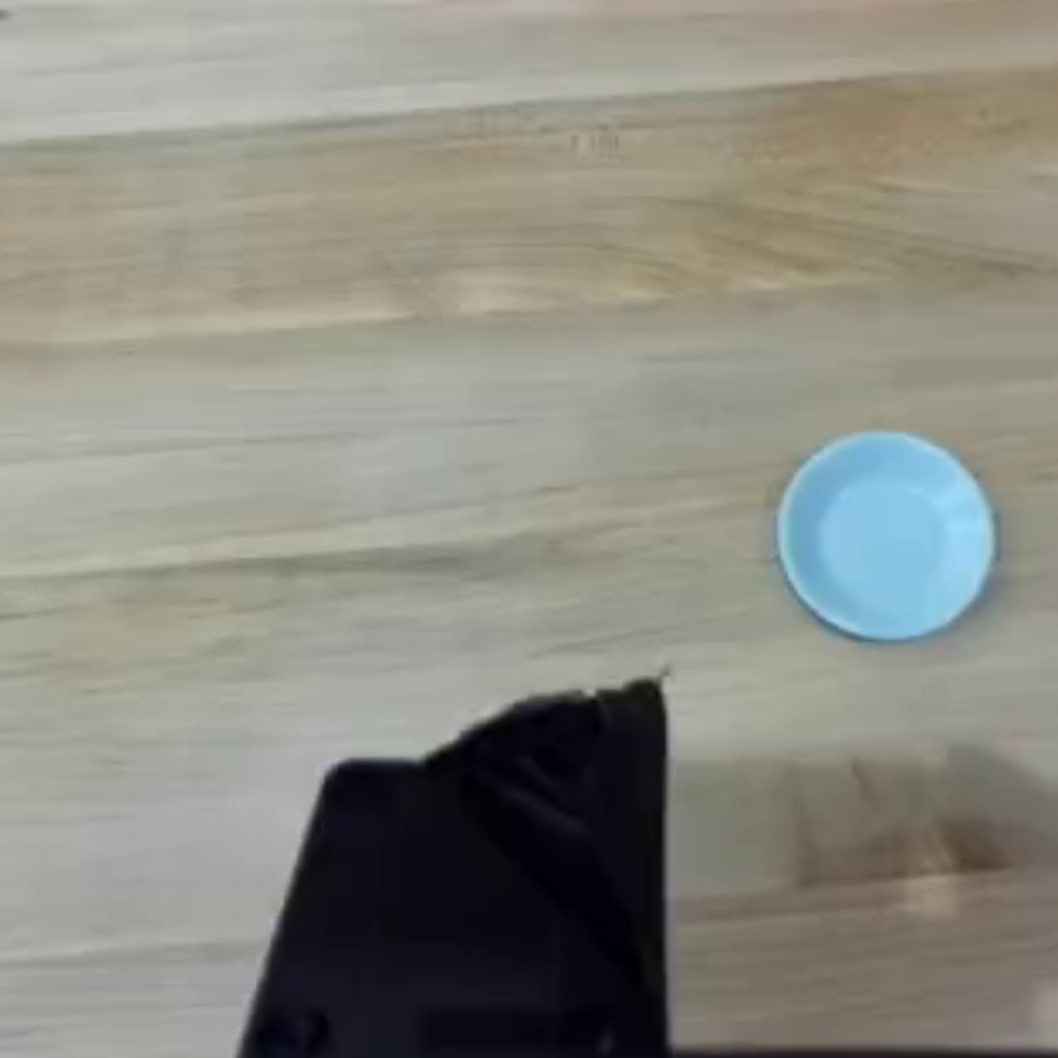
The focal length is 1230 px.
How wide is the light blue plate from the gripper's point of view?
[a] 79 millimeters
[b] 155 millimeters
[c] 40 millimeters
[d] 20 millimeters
a
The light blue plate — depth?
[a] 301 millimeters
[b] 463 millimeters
b
